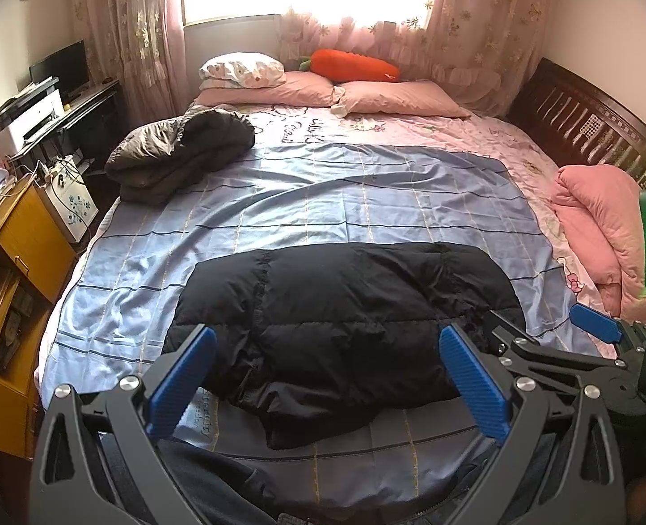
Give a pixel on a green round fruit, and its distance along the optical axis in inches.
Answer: No green round fruit in this image
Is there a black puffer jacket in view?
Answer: Yep
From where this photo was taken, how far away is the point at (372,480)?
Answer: About 12.9 inches
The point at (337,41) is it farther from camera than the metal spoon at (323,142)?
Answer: Not visible
